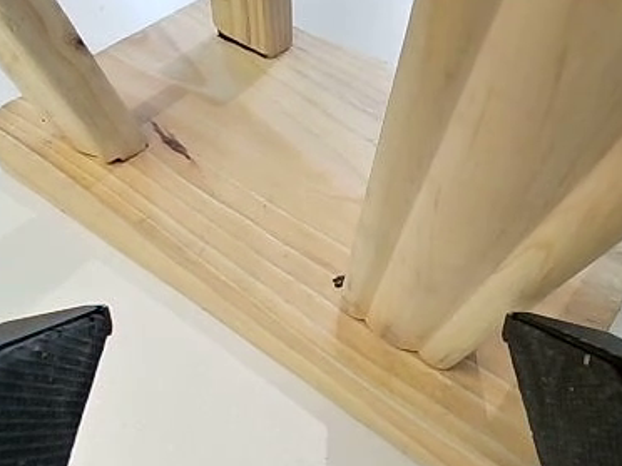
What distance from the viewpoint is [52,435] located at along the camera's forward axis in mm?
79

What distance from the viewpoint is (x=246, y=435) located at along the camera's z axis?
160 mm

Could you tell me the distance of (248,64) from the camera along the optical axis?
0.855ft

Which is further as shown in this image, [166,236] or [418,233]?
[166,236]

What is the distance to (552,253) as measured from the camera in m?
0.10

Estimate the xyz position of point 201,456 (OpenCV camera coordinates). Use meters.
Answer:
(-0.035, 0.071, 0.155)

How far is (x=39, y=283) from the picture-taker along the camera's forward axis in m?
0.20

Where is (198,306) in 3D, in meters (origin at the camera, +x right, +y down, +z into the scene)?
(-0.044, 0.029, 0.195)

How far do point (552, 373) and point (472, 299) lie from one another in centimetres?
4.2

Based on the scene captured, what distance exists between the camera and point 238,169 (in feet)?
0.59

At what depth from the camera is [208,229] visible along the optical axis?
0.19m

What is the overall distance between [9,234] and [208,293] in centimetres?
9.8

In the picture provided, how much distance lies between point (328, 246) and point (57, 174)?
11.8 cm

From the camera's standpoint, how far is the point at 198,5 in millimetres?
296

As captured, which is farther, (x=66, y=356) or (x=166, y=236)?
(x=166, y=236)

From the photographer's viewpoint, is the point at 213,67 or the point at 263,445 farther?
the point at 213,67

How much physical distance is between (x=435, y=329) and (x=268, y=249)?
2.81 inches
